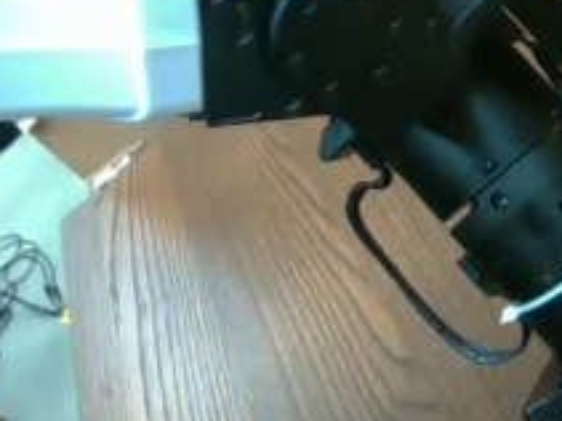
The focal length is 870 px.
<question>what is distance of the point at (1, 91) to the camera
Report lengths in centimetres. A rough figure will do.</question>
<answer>about 23 cm</answer>
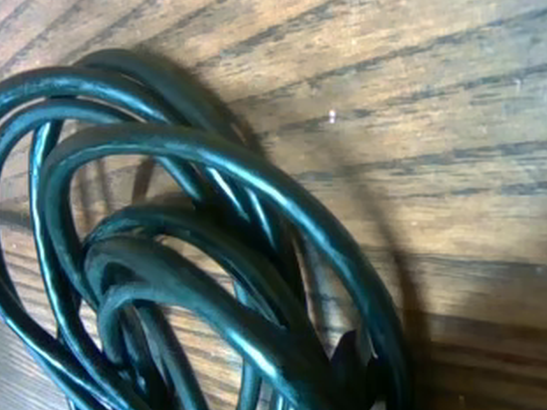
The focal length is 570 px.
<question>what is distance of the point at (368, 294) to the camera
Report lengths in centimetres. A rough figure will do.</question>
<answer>about 8 cm</answer>
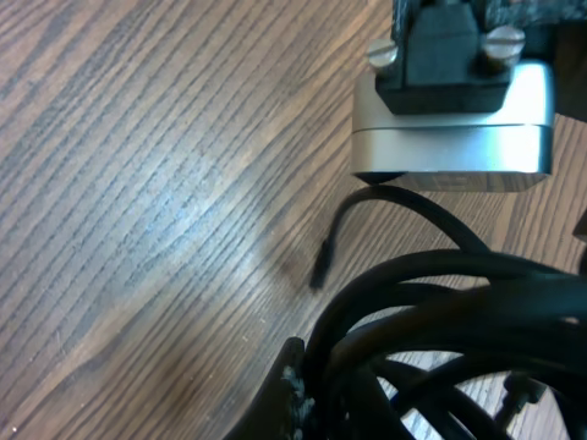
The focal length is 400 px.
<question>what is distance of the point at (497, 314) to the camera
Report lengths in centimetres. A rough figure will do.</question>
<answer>about 6 cm</answer>
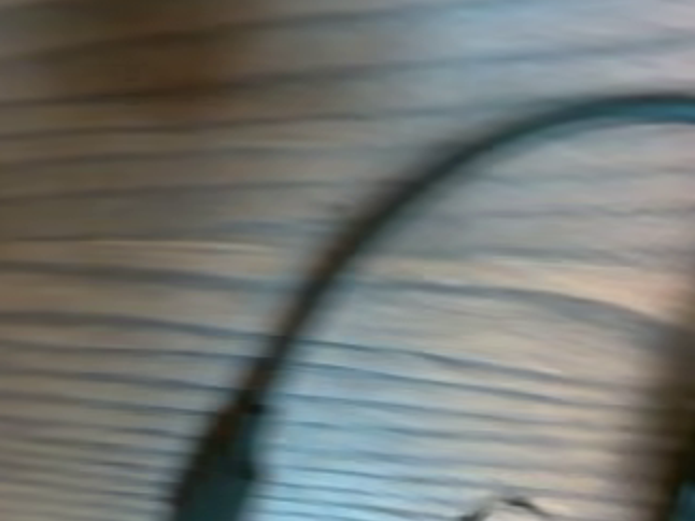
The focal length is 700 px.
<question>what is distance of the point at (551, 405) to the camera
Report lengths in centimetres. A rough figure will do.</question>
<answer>about 14 cm</answer>
